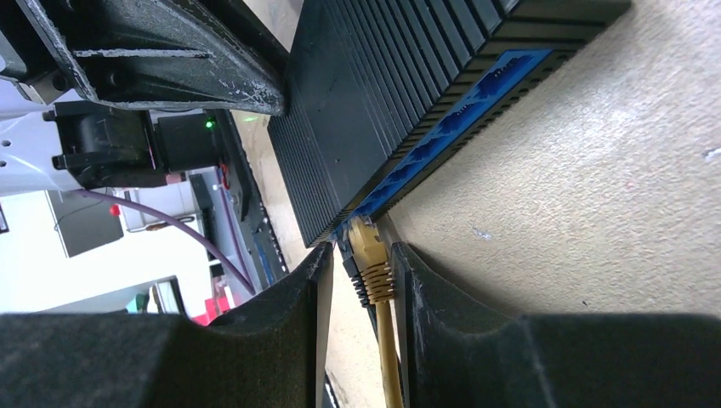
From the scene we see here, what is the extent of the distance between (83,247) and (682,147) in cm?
151.5

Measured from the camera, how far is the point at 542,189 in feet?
0.291

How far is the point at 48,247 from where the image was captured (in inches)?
91.99

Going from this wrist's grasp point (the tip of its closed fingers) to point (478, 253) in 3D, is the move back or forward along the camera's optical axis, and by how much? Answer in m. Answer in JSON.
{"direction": "back", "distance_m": 0.035}

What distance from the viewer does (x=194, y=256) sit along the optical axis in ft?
8.420

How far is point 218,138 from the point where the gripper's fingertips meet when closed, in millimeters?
321

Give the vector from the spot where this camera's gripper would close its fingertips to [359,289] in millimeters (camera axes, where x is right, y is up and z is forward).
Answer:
(-1, -7, 3)

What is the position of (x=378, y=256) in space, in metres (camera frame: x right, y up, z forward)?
(0.004, -0.018, 0.139)

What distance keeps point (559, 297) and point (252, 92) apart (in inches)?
5.15

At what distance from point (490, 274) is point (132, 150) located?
0.367m

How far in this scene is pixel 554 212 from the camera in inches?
3.43

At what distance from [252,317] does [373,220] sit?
0.090 meters

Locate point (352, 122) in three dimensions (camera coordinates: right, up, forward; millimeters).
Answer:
(-4, 26, 110)

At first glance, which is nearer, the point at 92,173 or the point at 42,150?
the point at 42,150

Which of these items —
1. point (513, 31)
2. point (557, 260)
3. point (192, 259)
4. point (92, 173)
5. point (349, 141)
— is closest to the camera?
point (513, 31)

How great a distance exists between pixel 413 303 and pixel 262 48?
12.0 centimetres

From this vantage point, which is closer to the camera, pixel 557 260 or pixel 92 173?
pixel 557 260

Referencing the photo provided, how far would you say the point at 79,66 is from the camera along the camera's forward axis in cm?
14.1

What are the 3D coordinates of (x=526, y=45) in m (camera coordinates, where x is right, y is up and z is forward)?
(0.029, 0.030, 0.066)

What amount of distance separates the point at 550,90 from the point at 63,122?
0.411 meters

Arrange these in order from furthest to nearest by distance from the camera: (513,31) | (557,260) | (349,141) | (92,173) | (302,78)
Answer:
1. (92,173)
2. (302,78)
3. (349,141)
4. (557,260)
5. (513,31)

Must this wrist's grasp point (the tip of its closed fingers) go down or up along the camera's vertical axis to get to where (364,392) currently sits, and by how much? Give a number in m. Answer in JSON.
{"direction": "down", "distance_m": 0.090}

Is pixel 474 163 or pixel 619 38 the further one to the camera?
pixel 474 163

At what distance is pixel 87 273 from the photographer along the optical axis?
2.371 meters

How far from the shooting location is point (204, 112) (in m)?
0.418

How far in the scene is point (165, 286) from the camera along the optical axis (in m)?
2.386

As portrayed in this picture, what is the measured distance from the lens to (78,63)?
0.140 metres
